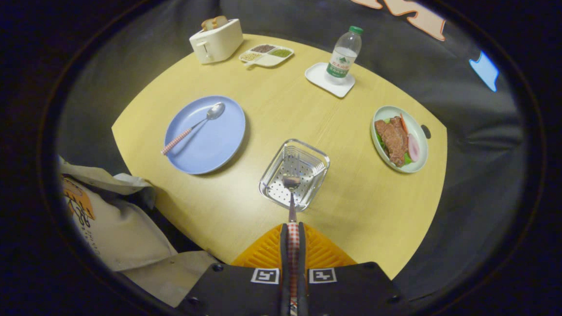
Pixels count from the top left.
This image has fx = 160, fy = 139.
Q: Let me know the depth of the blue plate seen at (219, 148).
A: The z-distance from the camera to the blue plate seen at (219, 148) is 33.1 centimeters.
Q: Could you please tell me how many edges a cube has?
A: A cube has twelve edges.
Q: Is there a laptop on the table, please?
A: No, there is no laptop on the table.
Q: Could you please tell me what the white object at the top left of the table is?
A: It is a white toaster with bread in it.
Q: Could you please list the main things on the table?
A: Toaster, sauce tray, bottle, bowl of food, blue plate, spoon, silvery container
